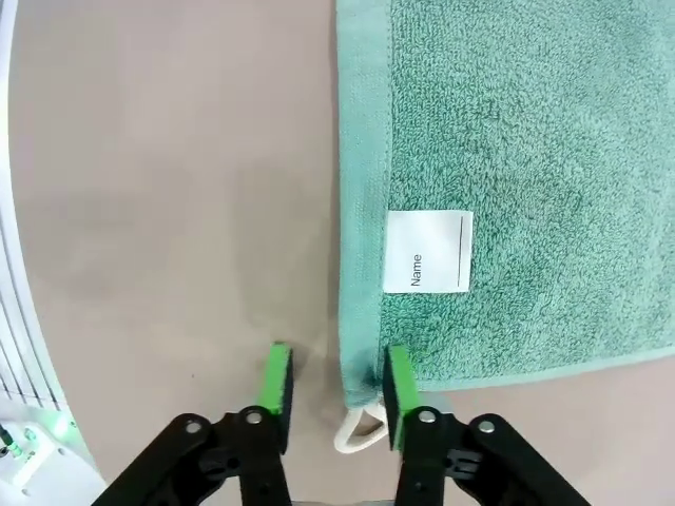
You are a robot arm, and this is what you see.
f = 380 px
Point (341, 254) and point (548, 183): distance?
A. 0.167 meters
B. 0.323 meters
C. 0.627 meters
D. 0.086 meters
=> D. 0.086 meters
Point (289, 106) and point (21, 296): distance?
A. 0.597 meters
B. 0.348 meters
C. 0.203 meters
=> B. 0.348 meters
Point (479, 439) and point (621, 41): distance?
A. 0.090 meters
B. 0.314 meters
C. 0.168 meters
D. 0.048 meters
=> C. 0.168 meters
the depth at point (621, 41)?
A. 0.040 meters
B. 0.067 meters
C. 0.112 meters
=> C. 0.112 meters
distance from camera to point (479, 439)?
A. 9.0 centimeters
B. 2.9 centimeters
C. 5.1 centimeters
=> A. 9.0 centimeters
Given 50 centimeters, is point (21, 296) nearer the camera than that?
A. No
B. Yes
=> B. Yes
